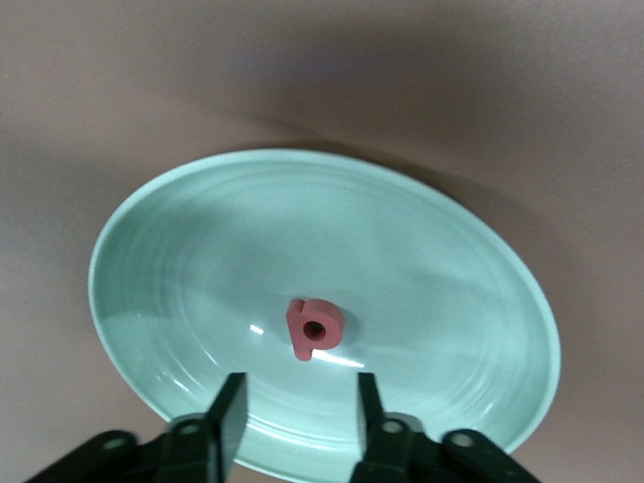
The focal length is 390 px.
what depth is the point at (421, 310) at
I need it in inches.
6.4 inches

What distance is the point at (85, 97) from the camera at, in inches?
5.6 inches

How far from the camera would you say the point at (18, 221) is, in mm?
184 millimetres

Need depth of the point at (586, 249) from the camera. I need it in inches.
5.6 inches

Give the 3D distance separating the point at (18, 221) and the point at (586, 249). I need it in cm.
24.6 centimetres

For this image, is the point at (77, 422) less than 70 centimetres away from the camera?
yes

